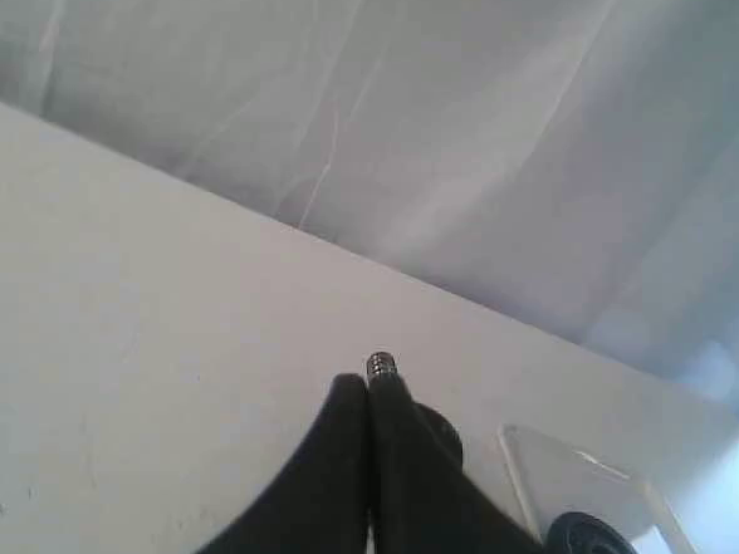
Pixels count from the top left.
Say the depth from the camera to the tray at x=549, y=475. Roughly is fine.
About 0.55 metres.
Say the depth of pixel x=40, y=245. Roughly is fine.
About 0.46 metres.
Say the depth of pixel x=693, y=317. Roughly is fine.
About 0.87 metres.
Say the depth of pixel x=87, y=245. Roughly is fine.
About 0.49 metres.
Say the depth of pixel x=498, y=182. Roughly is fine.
About 0.74 metres.
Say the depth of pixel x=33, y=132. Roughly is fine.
About 0.61 metres.
